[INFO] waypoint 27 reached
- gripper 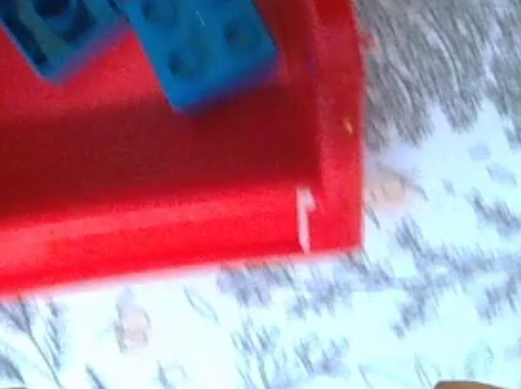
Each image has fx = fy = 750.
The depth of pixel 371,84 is 9 inches.
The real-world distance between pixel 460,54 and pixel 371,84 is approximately 1 inch.
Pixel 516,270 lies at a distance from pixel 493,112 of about 2 inches.
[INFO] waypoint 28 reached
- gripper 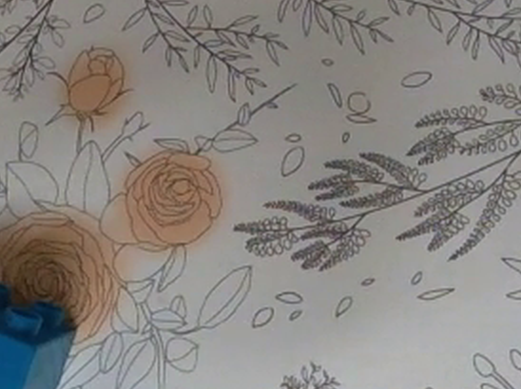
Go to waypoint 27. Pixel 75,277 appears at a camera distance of 8 inches.
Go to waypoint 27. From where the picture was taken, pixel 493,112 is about 9 inches away.
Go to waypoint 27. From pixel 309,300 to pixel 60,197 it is 3 inches.
